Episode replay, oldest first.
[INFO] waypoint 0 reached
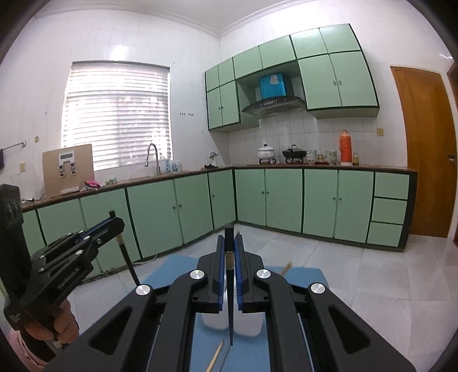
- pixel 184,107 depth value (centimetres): 221
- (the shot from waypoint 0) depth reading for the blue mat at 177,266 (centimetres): 60
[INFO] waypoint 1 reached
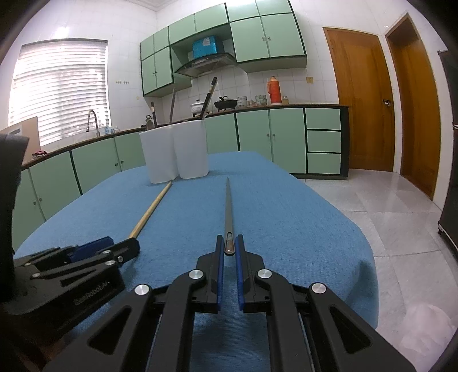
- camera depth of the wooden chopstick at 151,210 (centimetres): 23
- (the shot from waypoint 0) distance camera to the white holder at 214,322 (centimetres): 32
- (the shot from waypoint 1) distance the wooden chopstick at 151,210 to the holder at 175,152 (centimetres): 18
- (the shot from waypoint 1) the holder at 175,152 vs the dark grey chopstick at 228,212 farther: holder
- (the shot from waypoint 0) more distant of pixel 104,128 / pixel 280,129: pixel 280,129
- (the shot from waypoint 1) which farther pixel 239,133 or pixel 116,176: pixel 239,133
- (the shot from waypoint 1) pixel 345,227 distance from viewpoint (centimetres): 15
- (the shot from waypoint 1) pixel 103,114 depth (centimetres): 161
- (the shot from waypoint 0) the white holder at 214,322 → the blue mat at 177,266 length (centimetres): 32
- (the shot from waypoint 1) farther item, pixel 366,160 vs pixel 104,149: pixel 366,160
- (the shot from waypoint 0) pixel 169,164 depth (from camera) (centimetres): 212
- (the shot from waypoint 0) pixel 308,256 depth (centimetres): 139
